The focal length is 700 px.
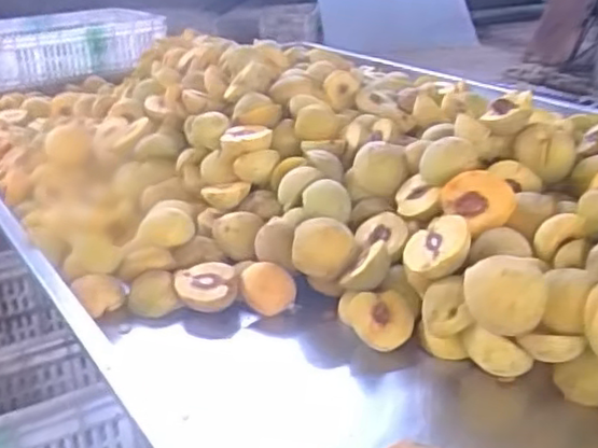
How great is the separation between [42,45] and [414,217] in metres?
1.240

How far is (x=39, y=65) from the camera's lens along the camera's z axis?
68.57 inches

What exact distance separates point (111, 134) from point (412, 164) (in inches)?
22.07

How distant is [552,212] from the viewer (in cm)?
74.3

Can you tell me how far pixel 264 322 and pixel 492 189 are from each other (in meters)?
0.289

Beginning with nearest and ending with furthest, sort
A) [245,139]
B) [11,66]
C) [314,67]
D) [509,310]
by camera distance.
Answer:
[509,310] → [245,139] → [314,67] → [11,66]

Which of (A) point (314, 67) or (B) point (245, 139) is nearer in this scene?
(B) point (245, 139)

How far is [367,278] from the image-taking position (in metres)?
0.746

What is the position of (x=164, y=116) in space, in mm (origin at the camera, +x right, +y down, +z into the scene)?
(-221, -176, 1159)

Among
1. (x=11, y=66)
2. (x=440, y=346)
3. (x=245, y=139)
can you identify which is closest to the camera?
(x=440, y=346)

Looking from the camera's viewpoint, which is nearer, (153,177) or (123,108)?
(153,177)

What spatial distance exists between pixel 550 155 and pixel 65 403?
65.7 centimetres

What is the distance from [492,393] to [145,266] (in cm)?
41.0

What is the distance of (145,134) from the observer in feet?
3.647

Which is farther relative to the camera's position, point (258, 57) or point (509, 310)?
point (258, 57)

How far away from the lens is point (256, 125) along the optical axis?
1010 millimetres

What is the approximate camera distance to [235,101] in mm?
1069

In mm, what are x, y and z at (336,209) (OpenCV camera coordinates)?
(46, -18, 859)

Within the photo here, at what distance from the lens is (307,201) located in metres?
0.869

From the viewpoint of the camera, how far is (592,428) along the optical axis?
618mm

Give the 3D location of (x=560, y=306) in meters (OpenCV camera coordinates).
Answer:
(0.233, 0.073, 0.623)

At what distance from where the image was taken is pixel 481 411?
635mm

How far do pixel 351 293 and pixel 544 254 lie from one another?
7.91 inches
